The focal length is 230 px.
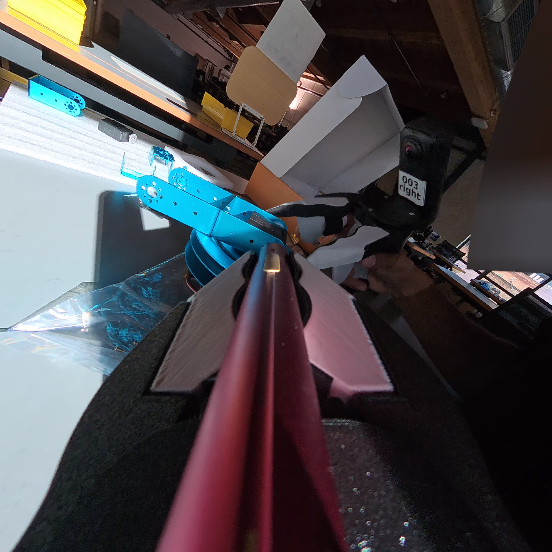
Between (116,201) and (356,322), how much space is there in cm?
33.2

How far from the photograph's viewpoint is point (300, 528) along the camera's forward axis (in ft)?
0.126

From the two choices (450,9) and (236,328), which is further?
(450,9)

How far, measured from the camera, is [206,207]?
7.28 inches

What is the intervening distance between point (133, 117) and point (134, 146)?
31.96 inches

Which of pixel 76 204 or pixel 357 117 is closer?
pixel 76 204

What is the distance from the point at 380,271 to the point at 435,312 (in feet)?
0.353

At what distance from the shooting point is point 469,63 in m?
2.969

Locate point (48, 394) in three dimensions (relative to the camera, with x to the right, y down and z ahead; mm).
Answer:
(-127, 66, 129)

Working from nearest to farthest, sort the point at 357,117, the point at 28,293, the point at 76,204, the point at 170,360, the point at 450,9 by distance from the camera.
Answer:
the point at 170,360 < the point at 28,293 < the point at 76,204 < the point at 357,117 < the point at 450,9

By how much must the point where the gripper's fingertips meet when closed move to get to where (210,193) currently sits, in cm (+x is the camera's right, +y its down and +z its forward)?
(-6.5, -6.7, 7.4)

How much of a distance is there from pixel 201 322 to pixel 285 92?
1.490 meters

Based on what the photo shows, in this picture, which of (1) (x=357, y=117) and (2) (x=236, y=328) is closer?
(2) (x=236, y=328)

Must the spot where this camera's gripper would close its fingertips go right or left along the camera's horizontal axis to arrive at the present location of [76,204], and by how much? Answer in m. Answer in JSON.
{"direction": "left", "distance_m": 0.218}

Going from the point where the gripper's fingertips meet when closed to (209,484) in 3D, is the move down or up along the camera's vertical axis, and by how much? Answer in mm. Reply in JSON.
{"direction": "down", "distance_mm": 53}

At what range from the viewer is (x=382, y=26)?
4098 mm

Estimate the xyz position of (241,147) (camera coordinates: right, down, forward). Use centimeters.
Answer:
(-18.5, -68.5, 123.8)

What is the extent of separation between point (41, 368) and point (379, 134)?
799 mm

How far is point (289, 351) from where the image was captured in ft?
0.210

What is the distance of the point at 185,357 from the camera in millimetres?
71

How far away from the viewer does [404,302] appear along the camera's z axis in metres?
0.322

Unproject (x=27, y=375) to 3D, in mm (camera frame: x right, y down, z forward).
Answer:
(-140, 56, 130)

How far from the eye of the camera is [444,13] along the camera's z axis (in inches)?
100.25

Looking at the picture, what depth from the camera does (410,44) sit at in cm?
416.8

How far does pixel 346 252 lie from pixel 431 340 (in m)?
0.219

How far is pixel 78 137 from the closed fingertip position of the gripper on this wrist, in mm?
423

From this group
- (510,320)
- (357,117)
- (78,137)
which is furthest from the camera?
(510,320)
